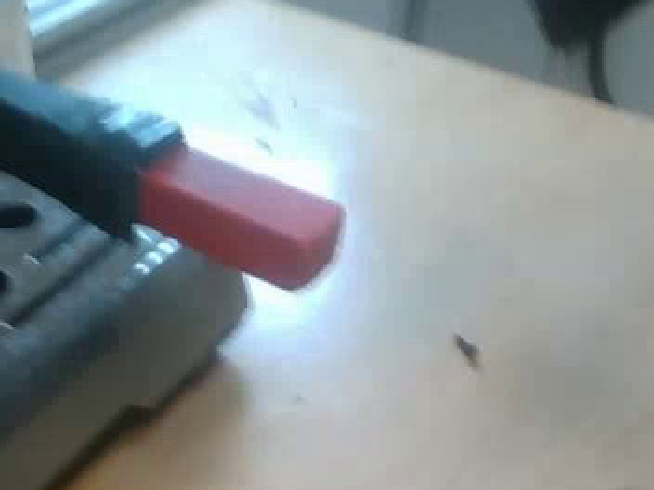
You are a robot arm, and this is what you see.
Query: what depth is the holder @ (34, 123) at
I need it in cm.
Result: 29.5
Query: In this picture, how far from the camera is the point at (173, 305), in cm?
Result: 40.5
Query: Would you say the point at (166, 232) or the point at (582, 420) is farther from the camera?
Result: point at (582, 420)
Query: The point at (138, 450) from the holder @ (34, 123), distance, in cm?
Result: 15.1
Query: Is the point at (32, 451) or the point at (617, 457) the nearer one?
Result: point at (32, 451)
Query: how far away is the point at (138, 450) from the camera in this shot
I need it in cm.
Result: 40.5
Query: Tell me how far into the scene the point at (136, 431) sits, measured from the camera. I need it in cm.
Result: 41.2
